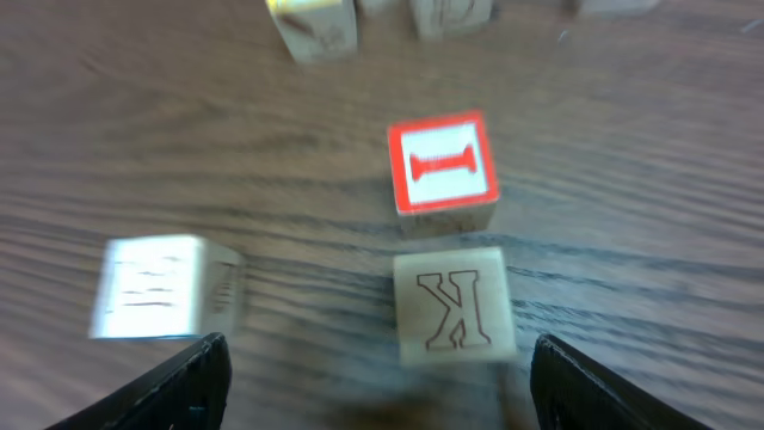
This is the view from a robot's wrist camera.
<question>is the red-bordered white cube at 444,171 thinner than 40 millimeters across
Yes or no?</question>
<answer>yes</answer>
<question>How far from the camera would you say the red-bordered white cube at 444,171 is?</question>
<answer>approximately 114 millimeters</answer>
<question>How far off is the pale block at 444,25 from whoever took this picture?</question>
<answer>approximately 160 millimeters</answer>
